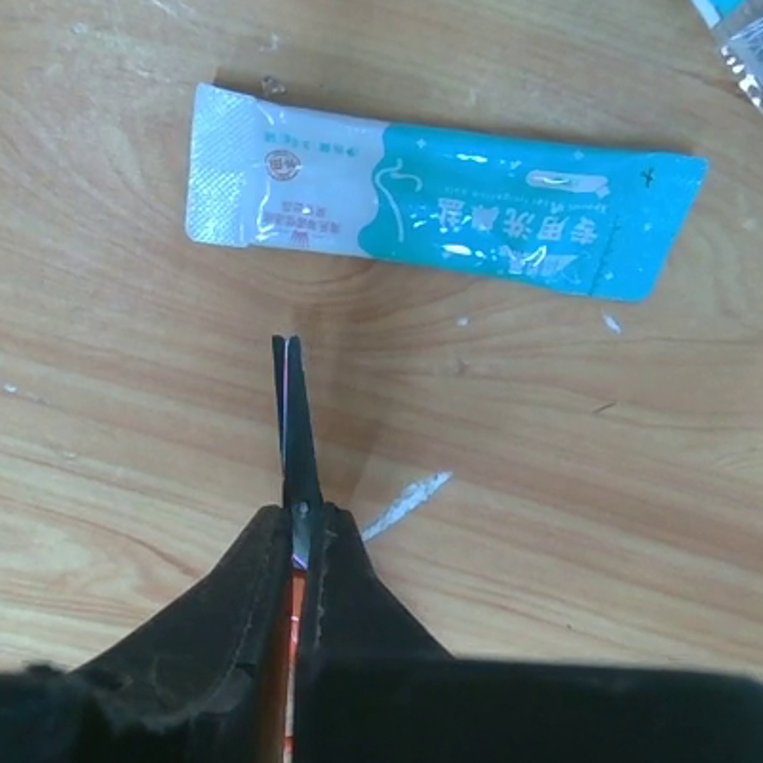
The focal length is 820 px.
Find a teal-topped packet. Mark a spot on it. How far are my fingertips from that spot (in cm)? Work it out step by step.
Where the fingertips would meet: at (292, 526), depth ≈ 14.9 cm
Teal-topped packet: at (543, 214), depth ≈ 12.3 cm
Ahead = object depth - fingertip depth = 12.3 - 14.9 = -2.6 cm
Right of the fingertips ≈ 3.9 cm
Down from the fingertips ≈ -5.0 cm
Straight-line distance = √(ahead² + right² + down²) = √((-2.6)² + 3.9² + (-5.0)²) = 6.9 cm
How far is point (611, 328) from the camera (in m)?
0.14
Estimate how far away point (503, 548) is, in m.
0.16
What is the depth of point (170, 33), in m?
0.12
